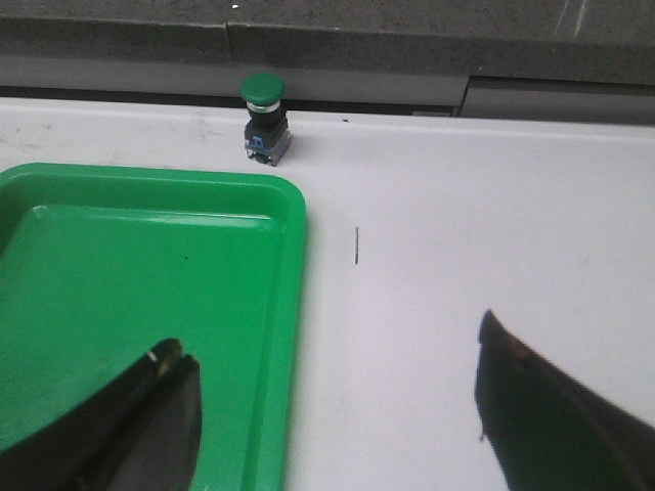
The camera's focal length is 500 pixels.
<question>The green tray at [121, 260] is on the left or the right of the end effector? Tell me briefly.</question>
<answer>It's left for the green tray.</answer>
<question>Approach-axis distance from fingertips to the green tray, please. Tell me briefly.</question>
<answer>The green tray is 267 millimetres ahead.</answer>
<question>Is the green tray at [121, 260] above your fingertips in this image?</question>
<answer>Yes.</answer>
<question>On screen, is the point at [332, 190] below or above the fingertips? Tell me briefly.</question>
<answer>The point at [332, 190] appears above the fingertips in the photo.</answer>
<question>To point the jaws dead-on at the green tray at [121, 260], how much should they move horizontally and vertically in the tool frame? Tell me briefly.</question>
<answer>It's 165 millimetres to the left and 89 millimetres down.</answer>
